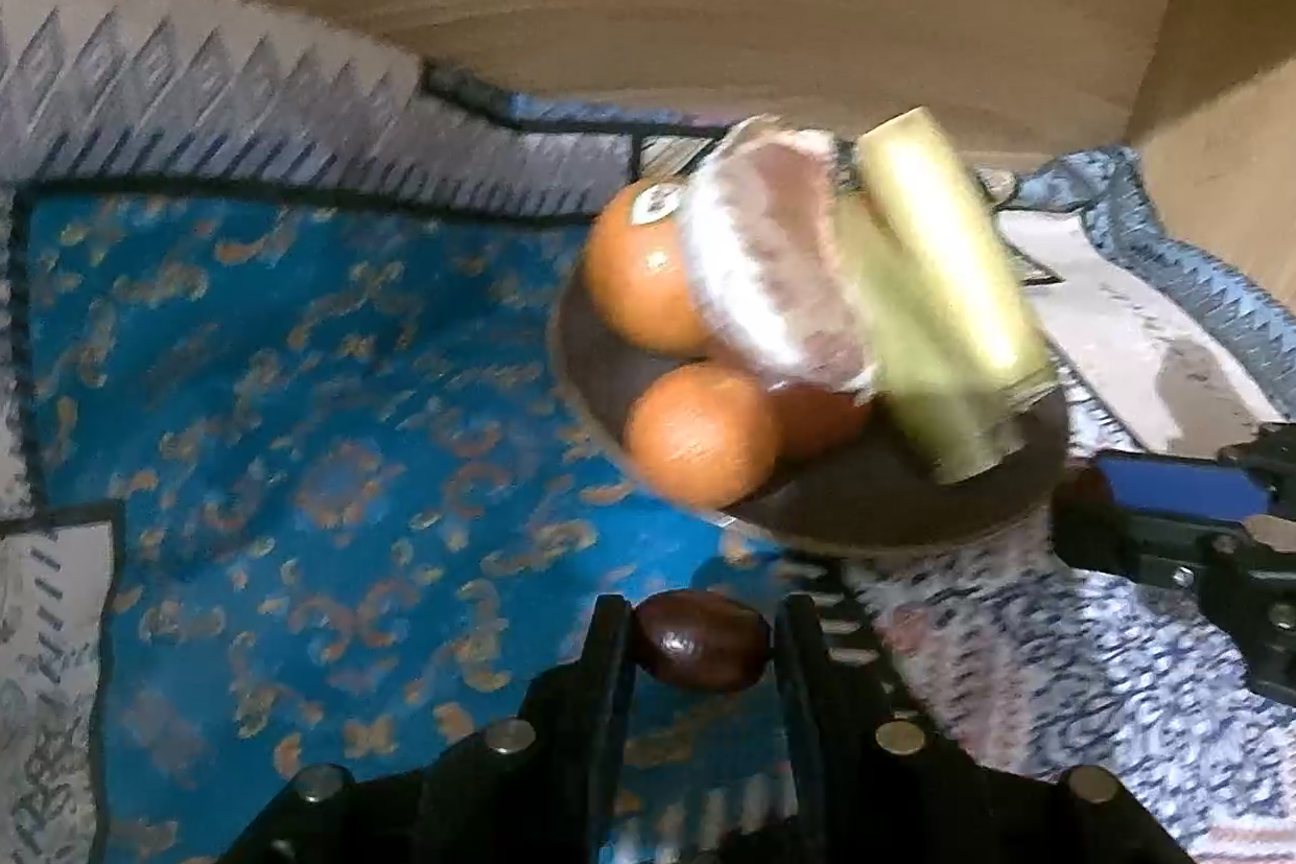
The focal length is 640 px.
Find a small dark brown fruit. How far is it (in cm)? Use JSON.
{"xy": [698, 638], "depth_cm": 11.5}
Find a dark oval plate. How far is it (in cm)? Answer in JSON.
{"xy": [866, 497], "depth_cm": 19.1}
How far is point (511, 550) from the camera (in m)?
0.17
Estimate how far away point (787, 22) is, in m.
0.27
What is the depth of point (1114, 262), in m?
0.38
